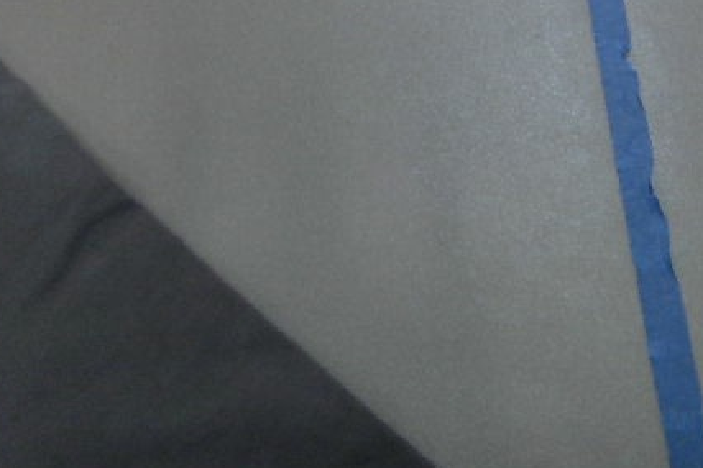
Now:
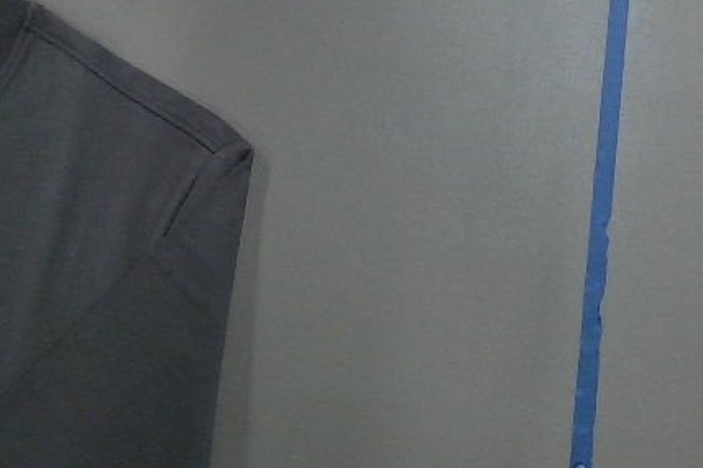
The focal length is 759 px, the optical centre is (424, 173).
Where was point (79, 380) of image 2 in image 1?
out of view
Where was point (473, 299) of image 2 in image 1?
[417, 223]
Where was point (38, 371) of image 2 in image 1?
out of view
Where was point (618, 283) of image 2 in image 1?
[673, 142]
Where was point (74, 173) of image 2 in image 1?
out of view
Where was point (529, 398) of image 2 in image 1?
[560, 381]
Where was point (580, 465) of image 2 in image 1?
out of view
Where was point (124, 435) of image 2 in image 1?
out of view
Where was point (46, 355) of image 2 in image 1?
out of view
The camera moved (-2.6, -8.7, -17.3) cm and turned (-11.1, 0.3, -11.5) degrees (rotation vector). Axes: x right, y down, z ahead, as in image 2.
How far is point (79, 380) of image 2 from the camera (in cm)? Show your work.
Same point in image 1: out of view, so can't triangulate
Depth by eye ≈ 35.9 cm
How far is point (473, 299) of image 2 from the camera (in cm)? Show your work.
Same point in image 1: (417, 223)
Lens distortion: small
With the camera's turn undone = (417, 223) rotated by (11.1, -0.3, 11.5) degrees = (418, 74)
Parallax in y = 74 - 299 = -225 px
Pixels from centre = 74 - 173 = -99 px
Depth = (focal length × move down - pixels from centre × move ahead) / parallax = (759 × (-8.7) - (-99) × (-17.3)) / (-225) = (-6603.3 - 1712.7) / (-225) = -8316 / (-225) = 37.0 cm
